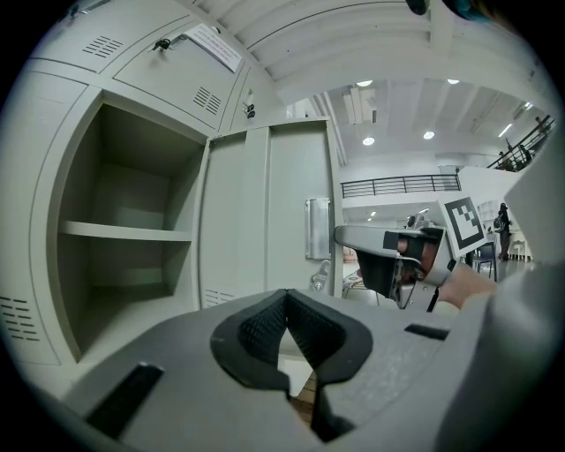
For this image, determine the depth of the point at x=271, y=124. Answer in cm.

About 21.1cm from the camera.

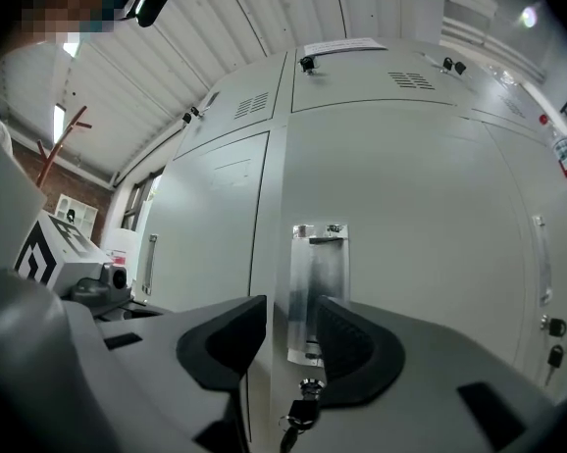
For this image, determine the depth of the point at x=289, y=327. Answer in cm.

About 10.8cm from the camera.

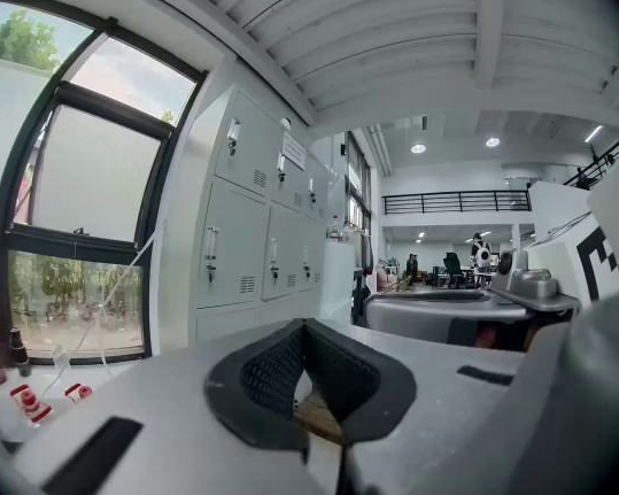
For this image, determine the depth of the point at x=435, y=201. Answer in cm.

About 528.3cm from the camera.

